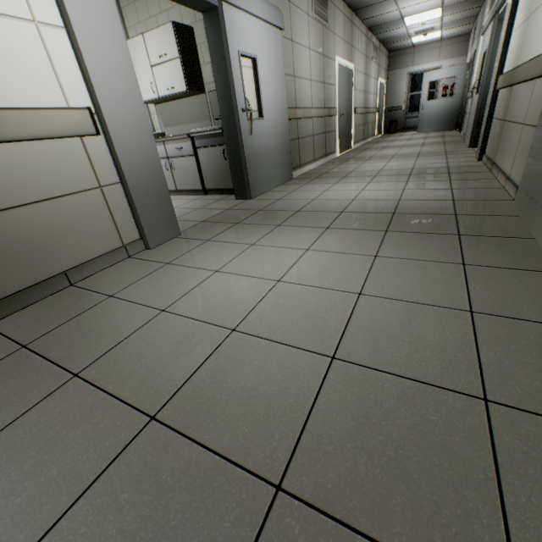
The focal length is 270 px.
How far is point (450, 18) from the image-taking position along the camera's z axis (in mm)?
8531

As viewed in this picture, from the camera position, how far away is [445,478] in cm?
70

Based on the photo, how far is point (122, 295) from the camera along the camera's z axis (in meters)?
1.80

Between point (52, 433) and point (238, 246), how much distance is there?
167cm

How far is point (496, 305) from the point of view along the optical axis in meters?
1.27

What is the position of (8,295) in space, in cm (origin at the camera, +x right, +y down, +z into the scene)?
(-168, 15, 173)

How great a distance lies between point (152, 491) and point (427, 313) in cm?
126

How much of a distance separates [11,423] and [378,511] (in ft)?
4.19

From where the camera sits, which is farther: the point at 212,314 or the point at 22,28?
the point at 22,28

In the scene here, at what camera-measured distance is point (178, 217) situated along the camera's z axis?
3494 millimetres

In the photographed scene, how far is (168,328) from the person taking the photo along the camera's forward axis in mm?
1417

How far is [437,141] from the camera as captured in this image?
770 cm

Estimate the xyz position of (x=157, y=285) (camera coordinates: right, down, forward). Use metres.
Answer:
(-0.77, 0.10, 1.86)

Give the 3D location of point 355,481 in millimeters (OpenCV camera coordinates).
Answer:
(224, 560, 721)

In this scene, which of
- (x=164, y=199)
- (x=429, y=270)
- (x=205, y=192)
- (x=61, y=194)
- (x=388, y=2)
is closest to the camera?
(x=429, y=270)

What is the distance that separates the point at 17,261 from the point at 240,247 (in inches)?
58.8

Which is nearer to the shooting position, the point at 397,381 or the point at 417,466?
the point at 417,466

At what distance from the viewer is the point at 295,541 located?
0.63 m

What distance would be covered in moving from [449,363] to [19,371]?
1853 mm

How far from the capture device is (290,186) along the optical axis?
14.5 ft

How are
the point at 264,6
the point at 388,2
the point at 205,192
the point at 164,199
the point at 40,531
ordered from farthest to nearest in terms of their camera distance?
the point at 388,2, the point at 205,192, the point at 264,6, the point at 164,199, the point at 40,531

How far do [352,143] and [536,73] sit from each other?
6691 mm

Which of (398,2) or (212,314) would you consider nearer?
(212,314)
